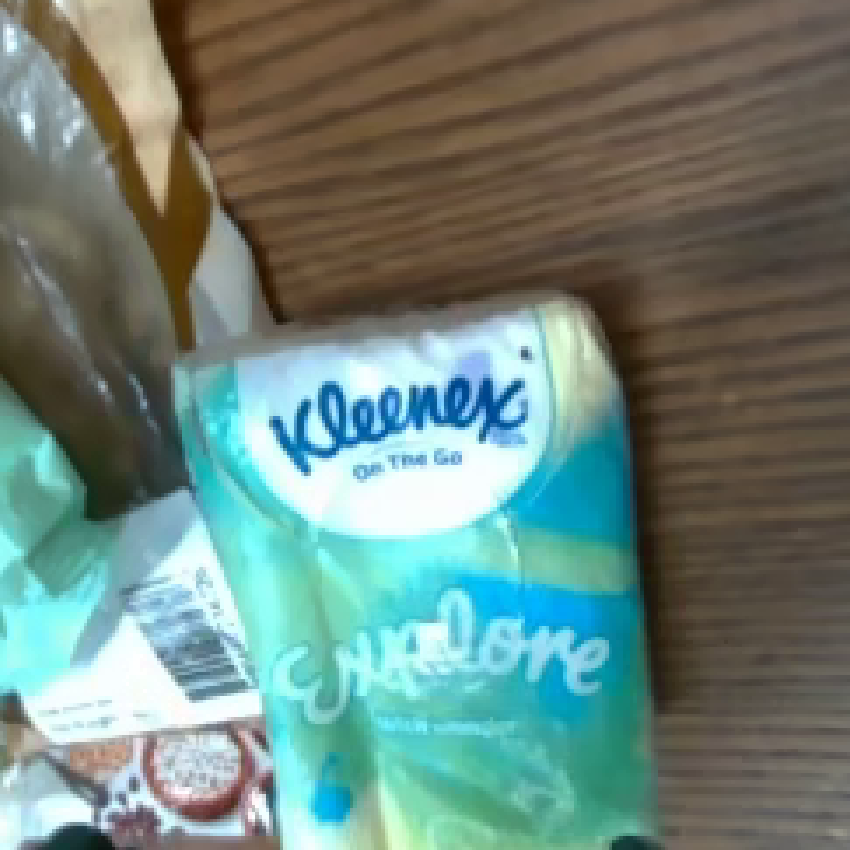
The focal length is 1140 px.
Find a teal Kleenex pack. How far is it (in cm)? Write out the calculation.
Pixel: (407, 445)
Edges: (246, 627), (636, 561)
Span in the image = sqrt((636 - 246)**2 + (627 - 561)**2) = 396 px
True span ~ 4.9 cm
Depth = focal length * true span / span in the image = 1140 * 4.9 / 396 = 14.1 cm
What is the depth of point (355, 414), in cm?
13.3
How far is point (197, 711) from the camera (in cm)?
18.0
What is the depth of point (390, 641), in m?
0.14
